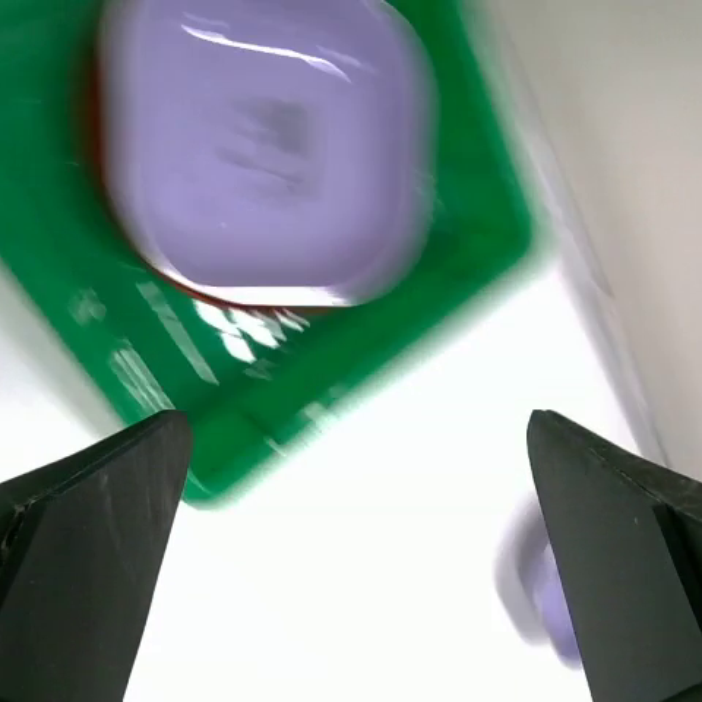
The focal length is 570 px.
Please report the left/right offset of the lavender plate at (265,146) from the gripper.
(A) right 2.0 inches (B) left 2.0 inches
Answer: (B)
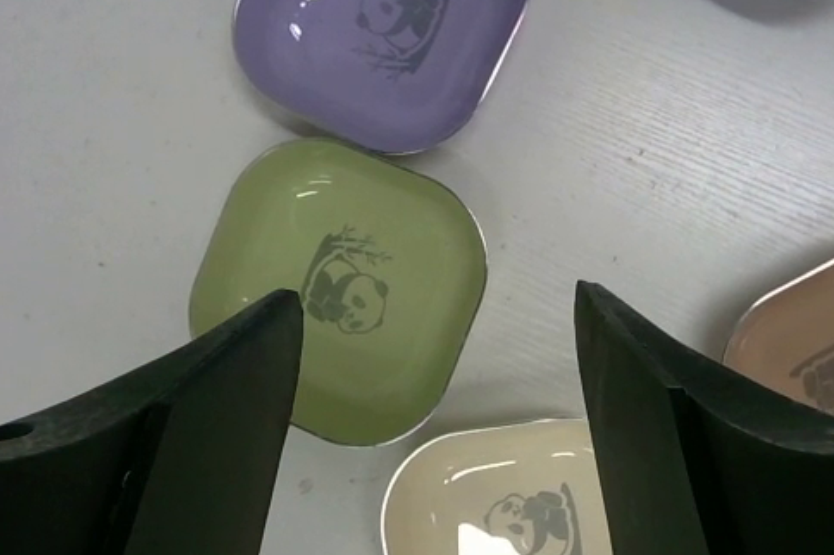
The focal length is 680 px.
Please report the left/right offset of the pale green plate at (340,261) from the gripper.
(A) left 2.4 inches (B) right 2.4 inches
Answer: (A)
